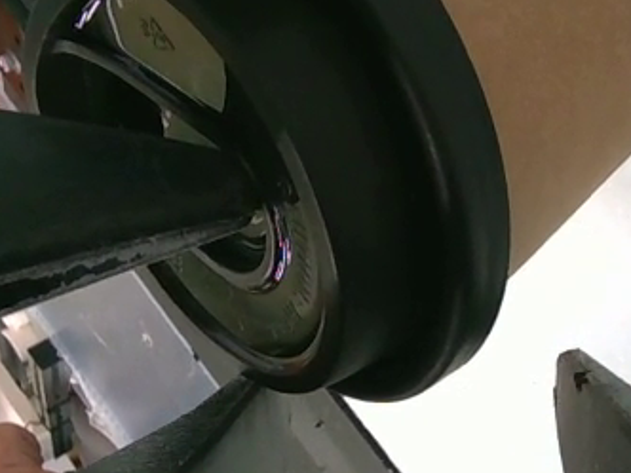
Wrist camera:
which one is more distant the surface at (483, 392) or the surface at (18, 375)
The surface at (18, 375)

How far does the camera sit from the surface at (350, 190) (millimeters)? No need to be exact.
Roughly 77 millimeters

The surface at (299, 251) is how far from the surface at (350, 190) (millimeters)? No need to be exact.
Roughly 17 millimeters

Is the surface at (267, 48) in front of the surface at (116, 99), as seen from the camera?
Yep

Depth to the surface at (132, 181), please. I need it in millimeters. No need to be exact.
Roughly 95 millimeters

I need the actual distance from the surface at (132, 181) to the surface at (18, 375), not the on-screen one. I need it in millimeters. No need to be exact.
Roughly 1052 millimeters

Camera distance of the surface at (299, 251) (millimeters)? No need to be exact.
Roughly 91 millimeters

